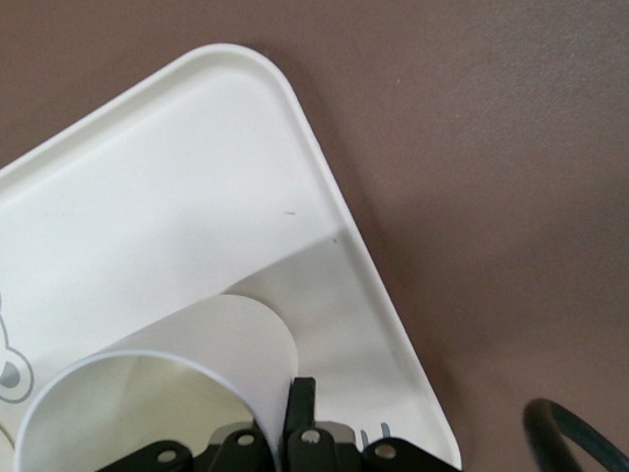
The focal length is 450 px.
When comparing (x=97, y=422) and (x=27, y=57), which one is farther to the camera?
(x=27, y=57)

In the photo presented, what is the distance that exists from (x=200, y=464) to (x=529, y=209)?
147 mm

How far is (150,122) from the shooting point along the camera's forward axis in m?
0.201

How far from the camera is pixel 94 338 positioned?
0.226 meters

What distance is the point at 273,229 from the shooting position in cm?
19.7

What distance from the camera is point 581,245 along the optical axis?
0.575 feet

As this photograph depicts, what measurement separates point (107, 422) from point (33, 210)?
0.410 ft

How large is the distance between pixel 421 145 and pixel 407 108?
0.051ft

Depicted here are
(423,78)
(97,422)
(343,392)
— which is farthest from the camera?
(343,392)

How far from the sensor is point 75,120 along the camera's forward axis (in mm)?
212

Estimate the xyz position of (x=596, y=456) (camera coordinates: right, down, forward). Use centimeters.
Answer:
(11.6, 9.1, 18.2)

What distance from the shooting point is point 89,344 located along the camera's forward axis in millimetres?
227

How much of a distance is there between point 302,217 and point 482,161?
77mm

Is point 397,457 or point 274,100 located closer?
point 397,457

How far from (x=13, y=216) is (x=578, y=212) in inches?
10.18

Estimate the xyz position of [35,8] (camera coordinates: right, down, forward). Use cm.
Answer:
(-12.9, -10.5, 20.8)

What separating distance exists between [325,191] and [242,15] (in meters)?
0.082

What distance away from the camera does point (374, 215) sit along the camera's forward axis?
0.190 meters

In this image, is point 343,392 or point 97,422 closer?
point 97,422

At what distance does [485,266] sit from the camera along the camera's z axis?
7.24 inches

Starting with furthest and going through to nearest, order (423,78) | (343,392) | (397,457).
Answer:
1. (343,392)
2. (423,78)
3. (397,457)

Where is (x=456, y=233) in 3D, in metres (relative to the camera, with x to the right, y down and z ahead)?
(0.058, -0.001, 0.184)

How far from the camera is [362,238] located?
19.3cm
